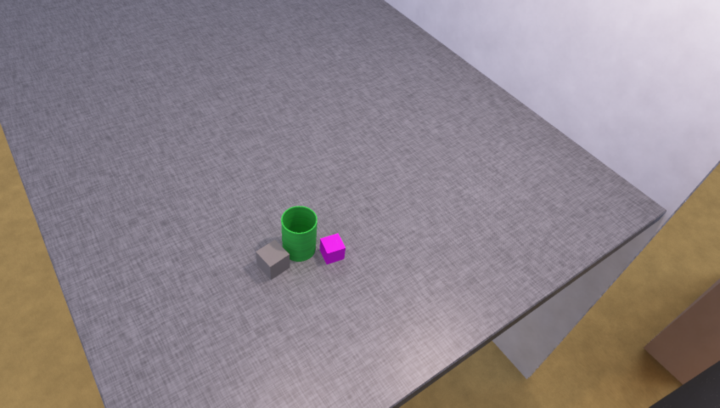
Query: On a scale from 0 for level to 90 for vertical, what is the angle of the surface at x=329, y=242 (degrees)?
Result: 1 degree
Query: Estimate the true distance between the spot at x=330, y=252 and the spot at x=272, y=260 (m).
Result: 0.085 m
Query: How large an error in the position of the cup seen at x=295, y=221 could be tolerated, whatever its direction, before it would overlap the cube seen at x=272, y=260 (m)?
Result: 0.008 m
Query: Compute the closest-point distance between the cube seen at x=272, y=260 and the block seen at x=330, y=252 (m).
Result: 0.053 m
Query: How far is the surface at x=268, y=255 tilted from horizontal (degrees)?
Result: 0 degrees
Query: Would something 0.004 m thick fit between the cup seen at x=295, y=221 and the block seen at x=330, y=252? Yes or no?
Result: Yes
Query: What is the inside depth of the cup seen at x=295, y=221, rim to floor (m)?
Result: 0.062 m
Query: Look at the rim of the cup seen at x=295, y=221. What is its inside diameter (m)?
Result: 0.049 m
